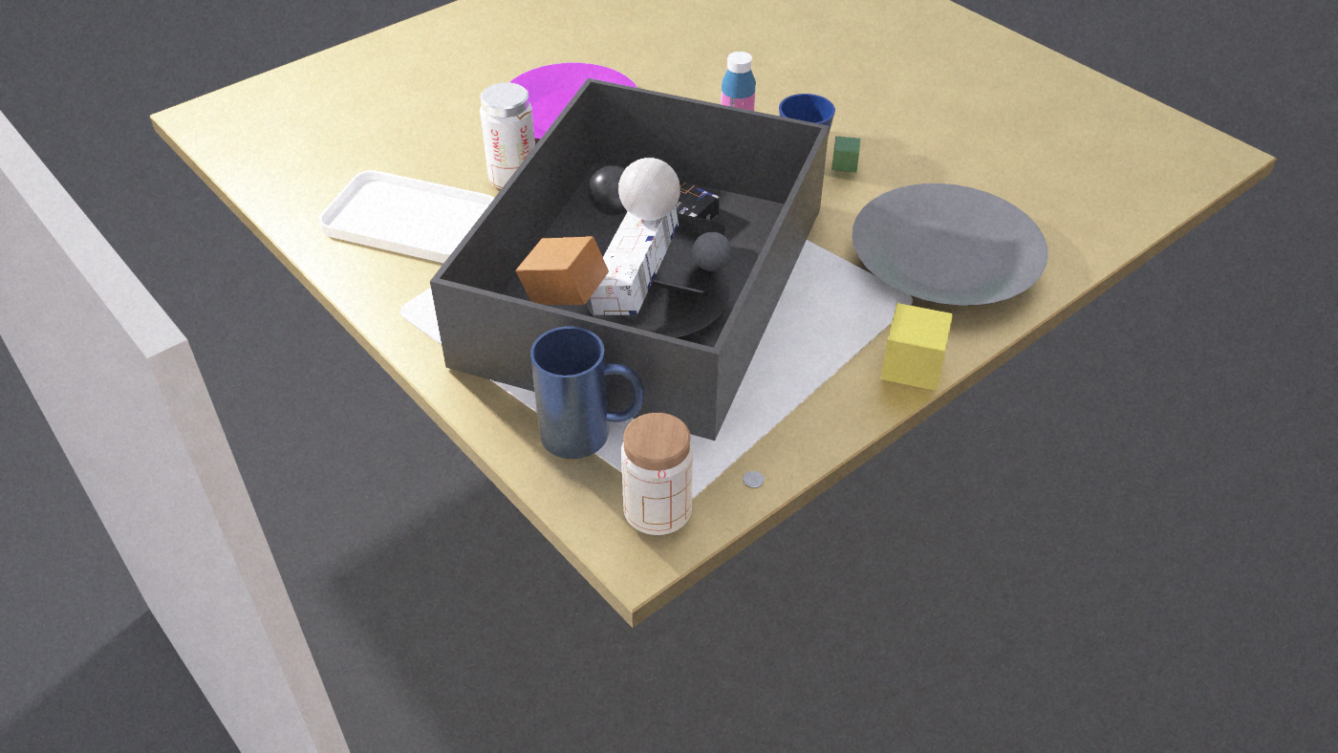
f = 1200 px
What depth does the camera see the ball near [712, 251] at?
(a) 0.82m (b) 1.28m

b

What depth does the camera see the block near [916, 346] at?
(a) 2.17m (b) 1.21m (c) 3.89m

b

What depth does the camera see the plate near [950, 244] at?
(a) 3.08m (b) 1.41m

b

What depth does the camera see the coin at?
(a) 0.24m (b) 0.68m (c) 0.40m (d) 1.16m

d

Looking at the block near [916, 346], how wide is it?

0.06m.

